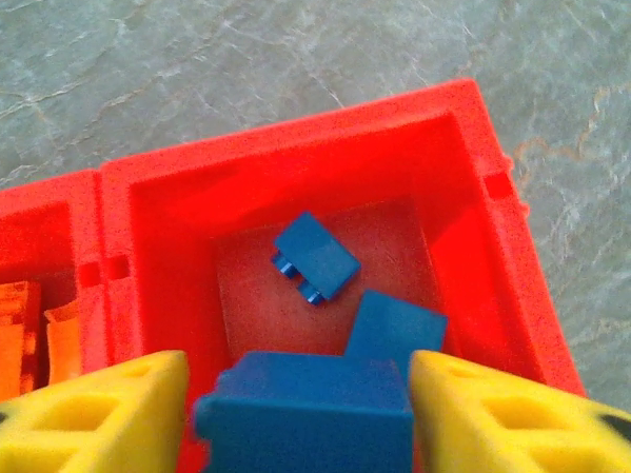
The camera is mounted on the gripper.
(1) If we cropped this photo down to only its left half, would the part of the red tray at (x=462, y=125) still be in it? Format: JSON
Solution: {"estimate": "no"}
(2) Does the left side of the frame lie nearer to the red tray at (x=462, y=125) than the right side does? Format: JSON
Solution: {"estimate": "no"}
